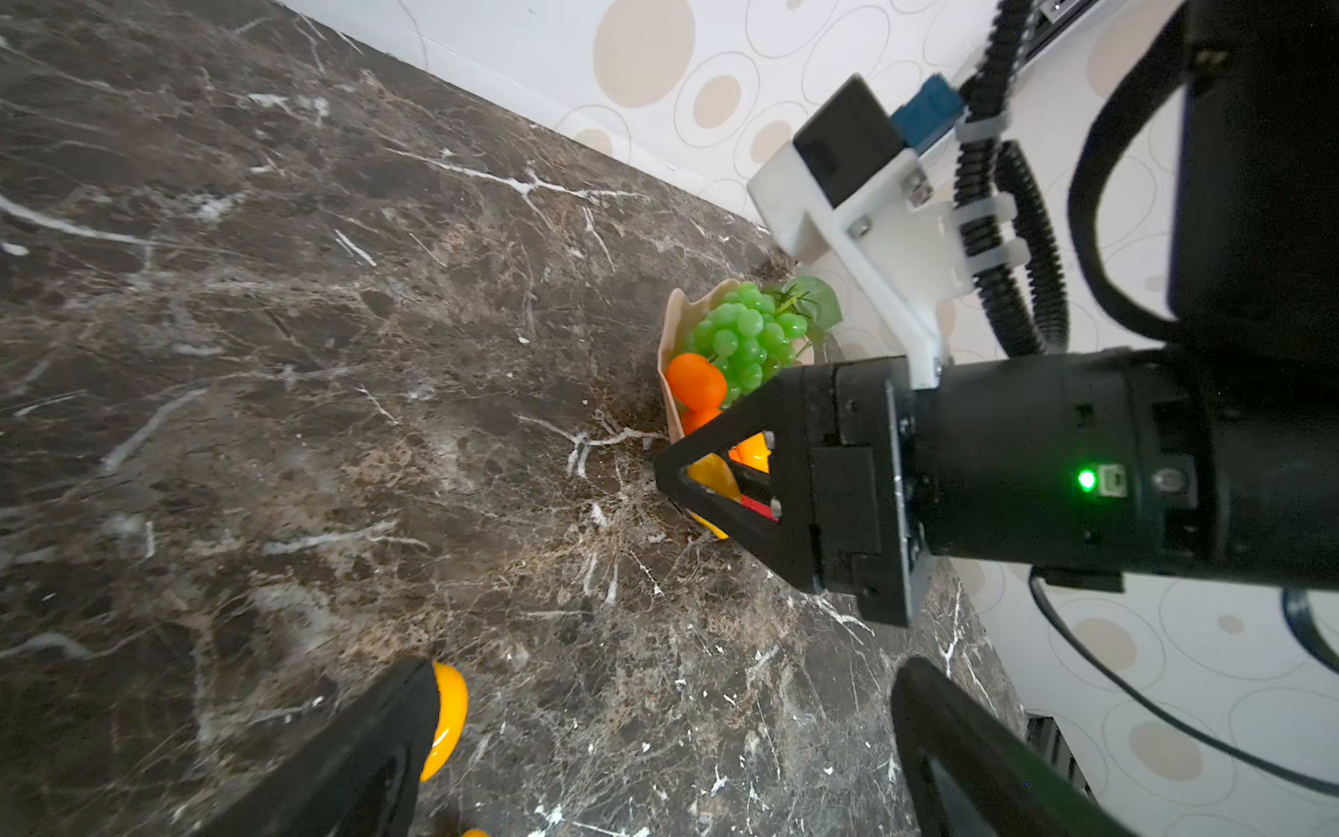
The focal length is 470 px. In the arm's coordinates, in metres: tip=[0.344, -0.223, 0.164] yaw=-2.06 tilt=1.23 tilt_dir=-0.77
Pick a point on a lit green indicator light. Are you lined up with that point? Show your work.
Lit green indicator light: at (1086, 479)
Going straight down, the gripper lands at: (423, 752)
Gap right in the image ≈ 0.074 m
Gap up in the image ≈ 0.039 m
Image right, in the arm's axes = (cos(yaw), sin(yaw)) = (cos(-2.06), sin(-2.06)) = (-0.470, -0.883)
Image up, in the arm's axes = (-sin(yaw), cos(yaw)) = (0.883, -0.470)
Move = gap right * image right + gap up * image up = 0.074 * (-0.470, -0.883) + 0.039 * (0.883, -0.470) = (0.000, -0.084) m
New position = tip + move = (0.344, -0.223) + (0.000, -0.084) = (0.344, -0.307) m
Length of the move = sqrt(0.000^2 + (-0.084)^2) = 0.084 m
Lined up (within 0.02 m)? 0.084 >= 0.02, so no
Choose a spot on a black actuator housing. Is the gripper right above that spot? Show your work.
Black actuator housing: at (1016, 448)
Going straight down, the gripper lands at: (423, 752)
Gap right in the image ≈ 0.067 m
Gap up in the image ≈ 0.049 m
Image right, in the arm's axes = (cos(yaw), sin(yaw)) = (cos(-2.06), sin(-2.06)) = (-0.470, -0.883)
Image up, in the arm's axes = (-sin(yaw), cos(yaw)) = (0.883, -0.470)
Move = gap right * image right + gap up * image up = 0.067 * (-0.470, -0.883) + 0.049 * (0.883, -0.470) = (0.012, -0.082) m
New position = tip + move = (0.344, -0.223) + (0.012, -0.082) = (0.356, -0.305) m
Length of the move = sqrt(0.012^2 + (-0.082)^2) = 0.083 m
Lined up (within 0.02 m)? 0.083 >= 0.02, so no
